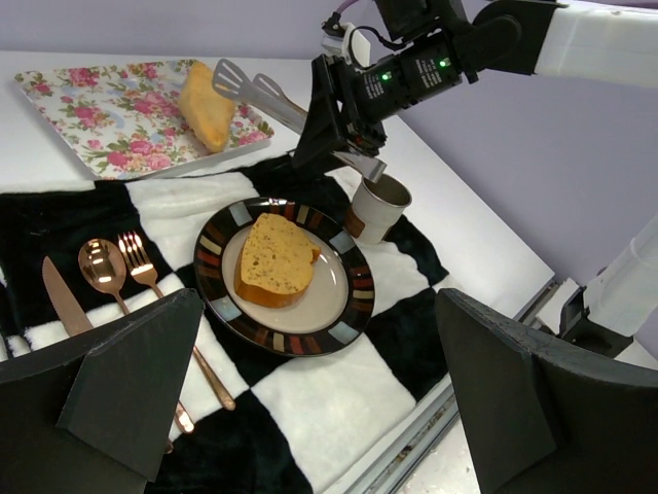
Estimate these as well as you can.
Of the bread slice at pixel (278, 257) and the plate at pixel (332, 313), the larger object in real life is the plate.
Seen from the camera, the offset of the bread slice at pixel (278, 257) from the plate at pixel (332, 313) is 6.3cm to the left, 6.6cm up and 1.2cm back.
